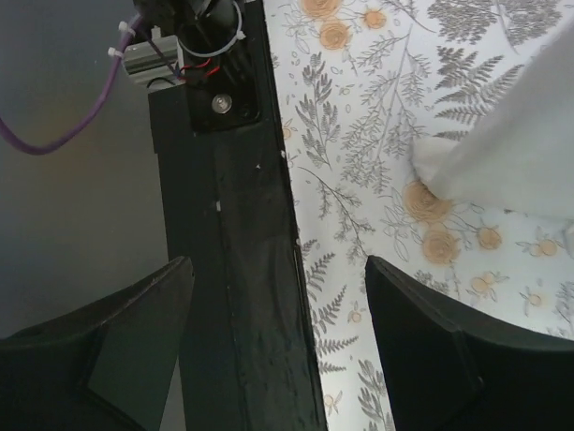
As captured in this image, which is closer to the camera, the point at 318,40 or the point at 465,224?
the point at 465,224

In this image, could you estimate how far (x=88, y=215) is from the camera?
0.367 m

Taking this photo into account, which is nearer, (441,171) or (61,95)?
(441,171)

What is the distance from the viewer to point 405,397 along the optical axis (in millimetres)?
101

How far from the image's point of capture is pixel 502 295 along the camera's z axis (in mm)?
293

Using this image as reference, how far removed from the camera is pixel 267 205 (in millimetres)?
338

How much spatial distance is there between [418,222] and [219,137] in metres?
0.198

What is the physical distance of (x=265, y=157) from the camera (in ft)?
1.135

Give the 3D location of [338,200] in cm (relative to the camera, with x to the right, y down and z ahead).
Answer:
(4.5, -1.3, 32.5)

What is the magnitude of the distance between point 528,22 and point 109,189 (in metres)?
0.414

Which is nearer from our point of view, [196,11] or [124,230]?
[196,11]

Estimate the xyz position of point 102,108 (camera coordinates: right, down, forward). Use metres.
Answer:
(-0.192, -0.112, 0.379)

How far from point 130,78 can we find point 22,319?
0.269 m

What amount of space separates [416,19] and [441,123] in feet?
0.331

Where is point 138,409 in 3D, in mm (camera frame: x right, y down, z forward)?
(-38, 49, 92)

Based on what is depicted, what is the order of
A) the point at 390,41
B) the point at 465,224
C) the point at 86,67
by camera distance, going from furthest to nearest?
the point at 86,67
the point at 390,41
the point at 465,224

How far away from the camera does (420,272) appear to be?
0.306 m

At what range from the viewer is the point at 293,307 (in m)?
0.322

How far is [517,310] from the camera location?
29.0 cm

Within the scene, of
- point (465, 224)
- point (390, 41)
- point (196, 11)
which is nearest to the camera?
point (196, 11)

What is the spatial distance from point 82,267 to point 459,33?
0.416 m

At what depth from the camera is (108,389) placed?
0.076 meters

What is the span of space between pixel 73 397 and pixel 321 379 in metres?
0.275
